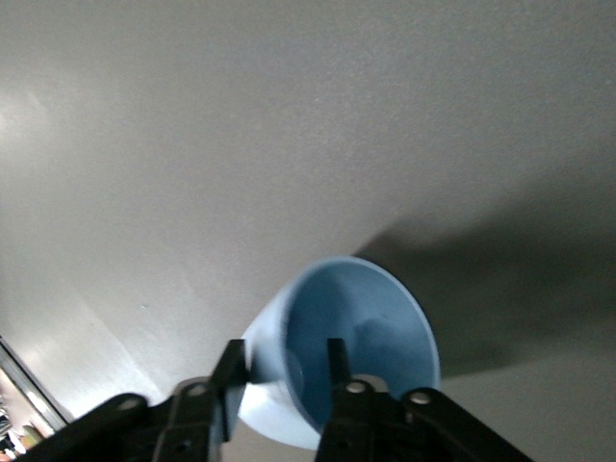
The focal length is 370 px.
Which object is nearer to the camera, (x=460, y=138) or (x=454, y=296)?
(x=460, y=138)

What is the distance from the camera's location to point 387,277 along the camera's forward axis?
16.7 centimetres

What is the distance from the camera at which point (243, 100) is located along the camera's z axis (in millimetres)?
180

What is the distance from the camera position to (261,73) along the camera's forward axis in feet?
0.550

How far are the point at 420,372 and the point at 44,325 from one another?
0.740 metres

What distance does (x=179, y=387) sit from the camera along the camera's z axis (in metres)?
0.123

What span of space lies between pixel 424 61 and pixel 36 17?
266 mm

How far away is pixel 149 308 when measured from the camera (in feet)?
1.184

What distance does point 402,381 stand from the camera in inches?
6.56

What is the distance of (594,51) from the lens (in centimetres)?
10.3

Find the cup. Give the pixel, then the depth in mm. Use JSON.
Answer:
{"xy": [355, 337], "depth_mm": 184}

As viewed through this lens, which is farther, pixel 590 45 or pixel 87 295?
pixel 87 295

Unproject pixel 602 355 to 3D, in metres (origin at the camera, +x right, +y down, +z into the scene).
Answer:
(0.109, 0.045, 0.139)

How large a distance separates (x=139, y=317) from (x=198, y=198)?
215 millimetres

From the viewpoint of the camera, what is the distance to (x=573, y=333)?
141mm

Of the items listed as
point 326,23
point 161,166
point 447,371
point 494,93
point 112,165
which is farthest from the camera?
point 112,165

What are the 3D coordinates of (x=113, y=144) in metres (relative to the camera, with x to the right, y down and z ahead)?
(-0.142, -0.065, 0.265)

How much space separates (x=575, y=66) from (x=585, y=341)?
99 millimetres
